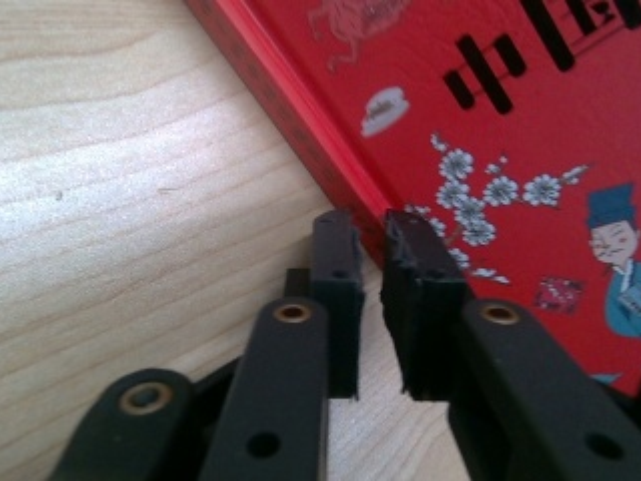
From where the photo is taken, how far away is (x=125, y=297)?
0.277 feet

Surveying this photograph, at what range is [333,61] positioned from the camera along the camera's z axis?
8.9cm

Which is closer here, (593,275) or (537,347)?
(537,347)

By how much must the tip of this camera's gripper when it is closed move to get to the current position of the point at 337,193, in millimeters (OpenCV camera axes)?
(-7, -17, -12)

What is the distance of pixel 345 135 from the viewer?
96 mm

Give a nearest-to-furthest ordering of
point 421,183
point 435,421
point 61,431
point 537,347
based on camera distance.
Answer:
point 537,347, point 61,431, point 421,183, point 435,421

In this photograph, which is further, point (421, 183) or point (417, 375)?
point (421, 183)

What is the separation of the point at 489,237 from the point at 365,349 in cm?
4.2

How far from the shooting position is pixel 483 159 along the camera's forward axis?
0.293 feet

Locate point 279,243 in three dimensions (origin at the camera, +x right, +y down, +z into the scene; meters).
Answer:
(-0.010, 0.001, 0.104)

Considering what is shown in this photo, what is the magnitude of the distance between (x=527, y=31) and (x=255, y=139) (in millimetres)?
62

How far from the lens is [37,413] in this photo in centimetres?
7.4

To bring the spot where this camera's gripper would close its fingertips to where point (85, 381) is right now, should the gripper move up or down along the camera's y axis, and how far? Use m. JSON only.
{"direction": "down", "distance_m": 0.019}

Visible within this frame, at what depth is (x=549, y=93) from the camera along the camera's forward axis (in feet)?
0.26

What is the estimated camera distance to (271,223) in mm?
104

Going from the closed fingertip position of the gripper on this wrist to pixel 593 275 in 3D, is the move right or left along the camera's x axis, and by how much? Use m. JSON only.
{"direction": "right", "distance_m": 0.047}

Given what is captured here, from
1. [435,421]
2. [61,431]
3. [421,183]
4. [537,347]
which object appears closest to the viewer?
[537,347]

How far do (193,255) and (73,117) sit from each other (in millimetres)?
36

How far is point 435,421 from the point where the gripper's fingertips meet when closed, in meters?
0.05

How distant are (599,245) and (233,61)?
9.1cm

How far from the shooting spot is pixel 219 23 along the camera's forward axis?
92 millimetres

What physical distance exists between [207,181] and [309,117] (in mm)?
27

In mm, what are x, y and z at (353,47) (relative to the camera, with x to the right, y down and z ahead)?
(7, -39, 87)

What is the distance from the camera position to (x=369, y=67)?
0.288ft

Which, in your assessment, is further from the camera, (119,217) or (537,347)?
(119,217)

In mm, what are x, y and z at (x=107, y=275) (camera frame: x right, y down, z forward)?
(-41, 7, 83)
